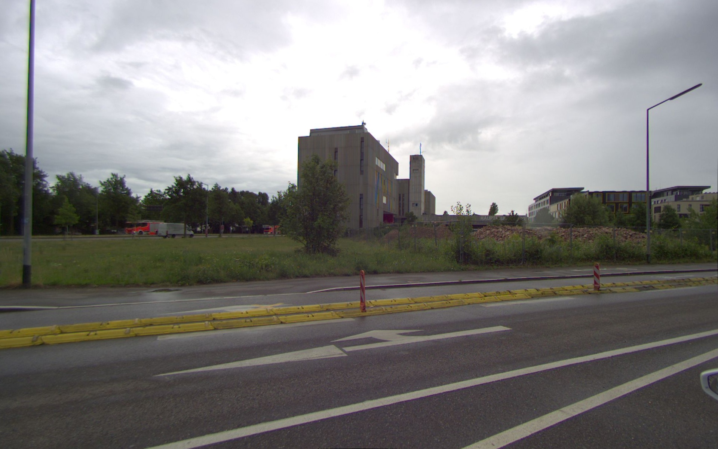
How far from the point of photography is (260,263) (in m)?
11.7

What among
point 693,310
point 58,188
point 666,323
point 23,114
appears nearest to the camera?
point 666,323

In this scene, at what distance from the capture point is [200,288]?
923cm

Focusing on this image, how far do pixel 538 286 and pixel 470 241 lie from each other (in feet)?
17.8

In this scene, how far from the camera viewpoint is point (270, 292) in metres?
9.04

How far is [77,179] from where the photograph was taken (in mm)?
69972

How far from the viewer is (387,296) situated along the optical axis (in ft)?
27.6

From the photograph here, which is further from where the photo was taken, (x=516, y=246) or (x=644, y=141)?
(x=644, y=141)

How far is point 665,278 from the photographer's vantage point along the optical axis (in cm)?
1299

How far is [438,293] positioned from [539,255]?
10581 mm

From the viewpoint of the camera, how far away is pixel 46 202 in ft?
216

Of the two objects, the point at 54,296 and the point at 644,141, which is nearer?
the point at 54,296

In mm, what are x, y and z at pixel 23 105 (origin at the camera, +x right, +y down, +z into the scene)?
(-7899, -2732, 8602)

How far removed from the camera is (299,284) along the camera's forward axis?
33.3ft

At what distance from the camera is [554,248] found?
18.1 meters

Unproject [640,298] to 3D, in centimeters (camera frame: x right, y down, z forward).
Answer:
(660, 162, 872)

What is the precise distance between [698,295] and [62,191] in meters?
87.1

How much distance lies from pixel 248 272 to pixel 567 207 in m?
68.1

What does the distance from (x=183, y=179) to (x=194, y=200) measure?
14.7 feet

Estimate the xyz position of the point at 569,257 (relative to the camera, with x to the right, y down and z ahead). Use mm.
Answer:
(10538, 1486, 18640)

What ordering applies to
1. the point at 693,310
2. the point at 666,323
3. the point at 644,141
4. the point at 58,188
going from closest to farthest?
the point at 666,323 → the point at 693,310 → the point at 644,141 → the point at 58,188

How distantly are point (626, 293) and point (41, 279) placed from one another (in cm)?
1489

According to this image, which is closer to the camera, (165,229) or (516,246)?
(516,246)
